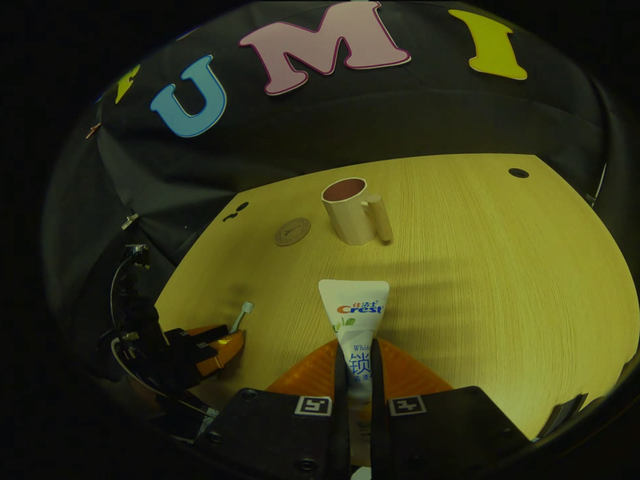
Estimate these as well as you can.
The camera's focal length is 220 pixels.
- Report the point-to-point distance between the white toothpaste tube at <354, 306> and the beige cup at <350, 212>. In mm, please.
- ~201 mm.
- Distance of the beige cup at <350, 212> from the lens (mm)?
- ~314 mm.
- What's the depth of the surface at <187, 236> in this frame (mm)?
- ~893 mm.
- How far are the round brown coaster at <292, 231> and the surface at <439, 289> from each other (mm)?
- ~330 mm.
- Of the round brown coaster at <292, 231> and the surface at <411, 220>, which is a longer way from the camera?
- The round brown coaster at <292, 231>.
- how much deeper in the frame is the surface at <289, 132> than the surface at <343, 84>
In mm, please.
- ~159 mm.
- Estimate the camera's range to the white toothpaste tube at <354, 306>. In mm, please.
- ~141 mm.
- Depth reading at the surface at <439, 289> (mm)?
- ~235 mm.
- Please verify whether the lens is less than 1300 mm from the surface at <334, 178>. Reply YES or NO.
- YES.
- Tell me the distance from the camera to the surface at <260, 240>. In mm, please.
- ~502 mm.
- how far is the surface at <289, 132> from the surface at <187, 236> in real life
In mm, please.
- ~729 mm.
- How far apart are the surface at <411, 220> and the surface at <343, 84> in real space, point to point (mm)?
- ~401 mm.
